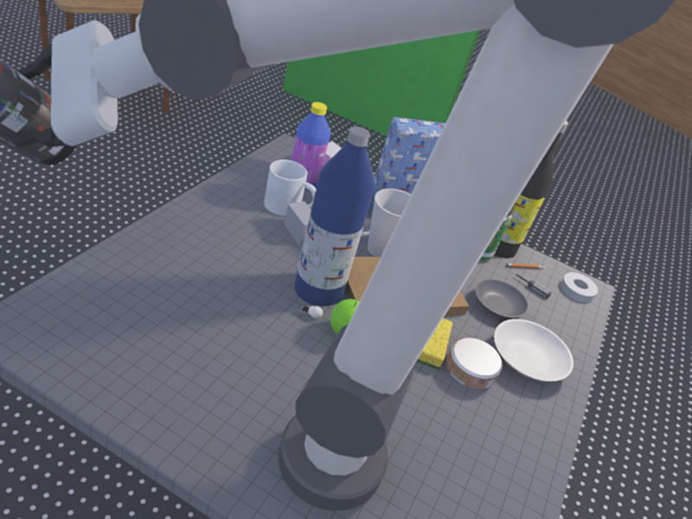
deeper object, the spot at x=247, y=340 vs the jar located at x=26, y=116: The spot at x=247, y=340
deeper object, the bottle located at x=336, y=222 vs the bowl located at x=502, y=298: The bowl
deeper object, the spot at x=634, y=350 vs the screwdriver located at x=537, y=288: The spot at x=634, y=350
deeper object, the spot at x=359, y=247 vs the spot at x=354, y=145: The spot at x=359, y=247
